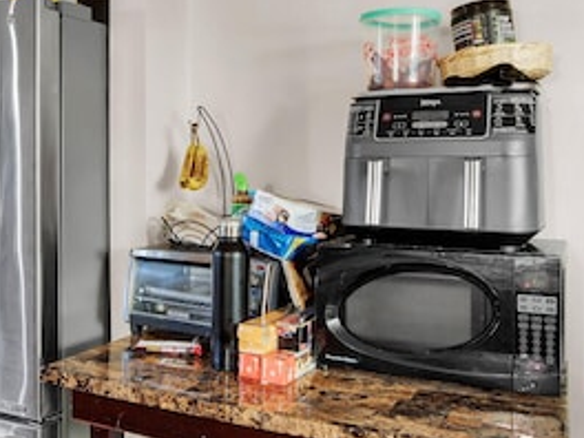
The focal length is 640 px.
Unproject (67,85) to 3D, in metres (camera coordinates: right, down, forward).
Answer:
(-0.61, -0.36, 1.67)

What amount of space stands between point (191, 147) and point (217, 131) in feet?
0.52

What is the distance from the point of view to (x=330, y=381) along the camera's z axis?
139cm

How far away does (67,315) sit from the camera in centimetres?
169

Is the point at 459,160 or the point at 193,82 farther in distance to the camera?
the point at 193,82

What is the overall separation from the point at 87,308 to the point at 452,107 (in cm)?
110

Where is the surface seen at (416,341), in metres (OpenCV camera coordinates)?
(0.25, 0.25, 1.40)

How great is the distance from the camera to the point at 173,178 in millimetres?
1966

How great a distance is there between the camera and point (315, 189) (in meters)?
1.87

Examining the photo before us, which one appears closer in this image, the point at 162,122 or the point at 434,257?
the point at 434,257

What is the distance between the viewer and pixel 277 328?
1406 mm

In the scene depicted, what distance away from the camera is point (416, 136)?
1388 mm

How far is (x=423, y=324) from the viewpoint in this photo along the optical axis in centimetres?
139

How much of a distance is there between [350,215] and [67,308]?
81 cm

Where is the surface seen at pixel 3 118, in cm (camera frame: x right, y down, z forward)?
(-76, -26, 160)

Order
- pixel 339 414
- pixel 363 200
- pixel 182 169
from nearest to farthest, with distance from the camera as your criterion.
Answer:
1. pixel 339 414
2. pixel 363 200
3. pixel 182 169

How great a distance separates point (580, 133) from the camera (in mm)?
1626

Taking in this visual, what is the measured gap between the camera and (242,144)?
1.95 metres

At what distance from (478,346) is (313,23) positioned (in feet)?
3.33

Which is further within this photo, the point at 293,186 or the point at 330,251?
the point at 293,186

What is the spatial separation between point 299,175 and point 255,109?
0.25 m

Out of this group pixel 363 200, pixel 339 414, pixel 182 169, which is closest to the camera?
pixel 339 414

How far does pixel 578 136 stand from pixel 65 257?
1.34m
